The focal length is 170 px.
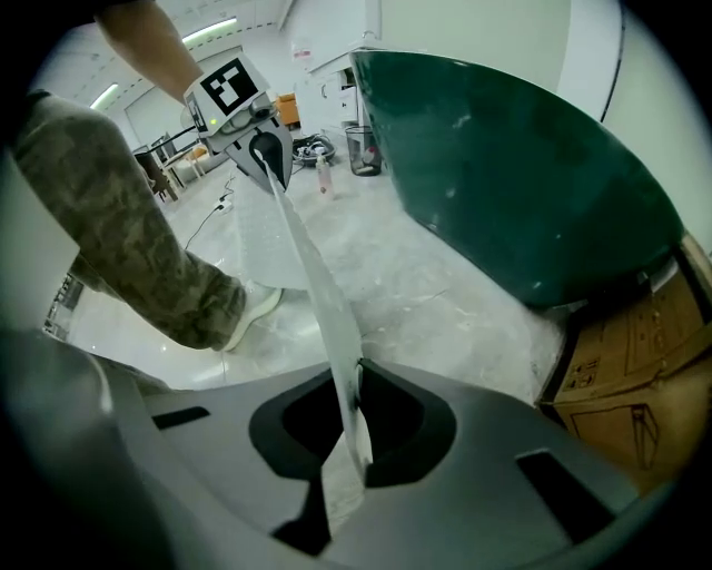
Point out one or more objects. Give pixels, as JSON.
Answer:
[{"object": "green bathtub", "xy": [512, 167]}]

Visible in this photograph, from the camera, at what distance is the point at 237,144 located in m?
0.171

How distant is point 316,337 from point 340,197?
0.732 meters

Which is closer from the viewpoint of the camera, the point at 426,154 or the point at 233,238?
the point at 426,154

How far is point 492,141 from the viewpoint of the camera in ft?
0.894

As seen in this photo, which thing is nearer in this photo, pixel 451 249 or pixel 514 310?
pixel 514 310

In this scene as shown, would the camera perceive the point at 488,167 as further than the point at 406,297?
No

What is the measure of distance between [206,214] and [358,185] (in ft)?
3.605

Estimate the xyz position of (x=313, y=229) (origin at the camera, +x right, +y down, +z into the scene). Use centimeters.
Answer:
(-20.4, -21.1, 73.3)

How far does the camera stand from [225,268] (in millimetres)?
640

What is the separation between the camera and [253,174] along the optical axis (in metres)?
0.201

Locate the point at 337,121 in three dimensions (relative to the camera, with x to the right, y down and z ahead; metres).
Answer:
(-0.172, -1.277, 1.102)

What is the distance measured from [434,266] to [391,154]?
47.0 cm

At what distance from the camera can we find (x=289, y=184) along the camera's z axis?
1.022 meters

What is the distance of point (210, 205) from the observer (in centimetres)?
100.1

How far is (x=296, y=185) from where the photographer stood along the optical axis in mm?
1002

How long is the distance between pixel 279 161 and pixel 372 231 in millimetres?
518

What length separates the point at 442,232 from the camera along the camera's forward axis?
63.7cm
